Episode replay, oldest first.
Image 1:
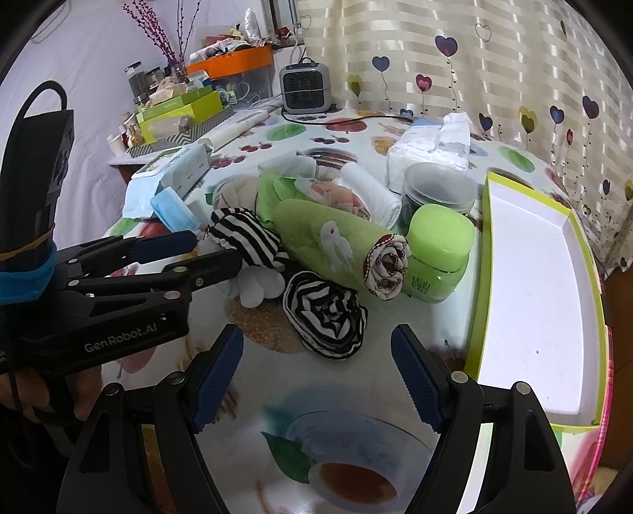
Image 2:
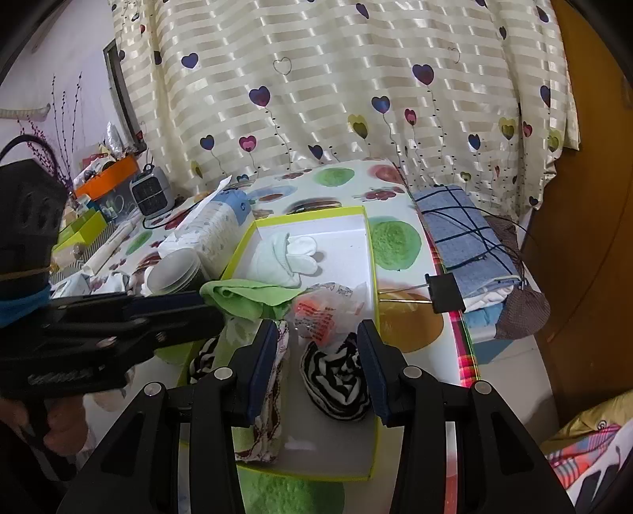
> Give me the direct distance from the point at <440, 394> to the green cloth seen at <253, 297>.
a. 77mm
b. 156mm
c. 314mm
b
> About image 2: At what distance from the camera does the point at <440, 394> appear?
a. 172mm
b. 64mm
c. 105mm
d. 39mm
b
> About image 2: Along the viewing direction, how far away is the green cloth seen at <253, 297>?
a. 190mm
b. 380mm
a
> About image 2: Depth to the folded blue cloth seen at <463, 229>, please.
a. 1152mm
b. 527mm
b
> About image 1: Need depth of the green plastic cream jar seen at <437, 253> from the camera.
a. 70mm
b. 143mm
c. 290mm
b
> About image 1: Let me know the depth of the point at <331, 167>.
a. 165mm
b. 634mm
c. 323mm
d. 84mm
c
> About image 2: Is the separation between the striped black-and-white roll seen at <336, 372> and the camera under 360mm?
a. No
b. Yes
b
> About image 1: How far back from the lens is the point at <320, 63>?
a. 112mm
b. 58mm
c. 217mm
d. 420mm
d
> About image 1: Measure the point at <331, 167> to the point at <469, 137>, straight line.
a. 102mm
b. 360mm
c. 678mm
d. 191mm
d
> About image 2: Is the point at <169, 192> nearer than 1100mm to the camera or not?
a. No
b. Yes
b
